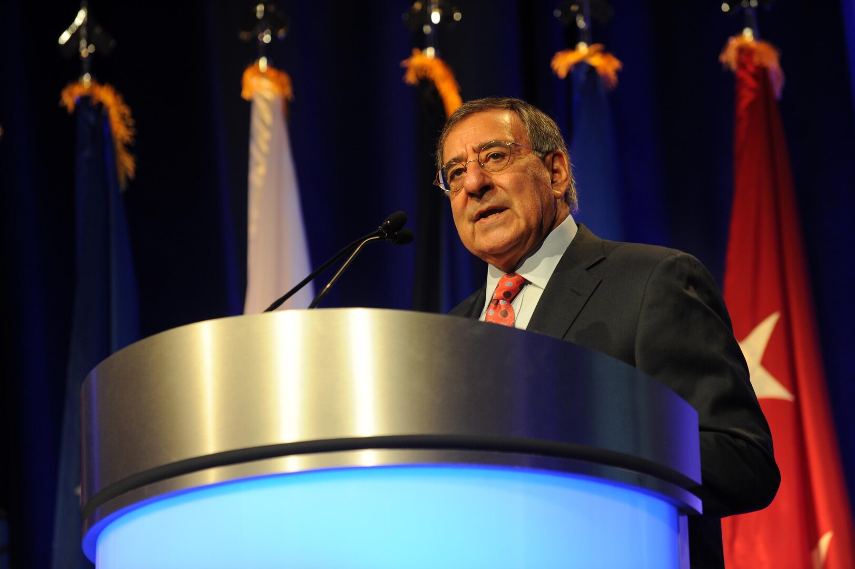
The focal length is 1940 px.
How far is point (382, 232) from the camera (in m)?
3.506
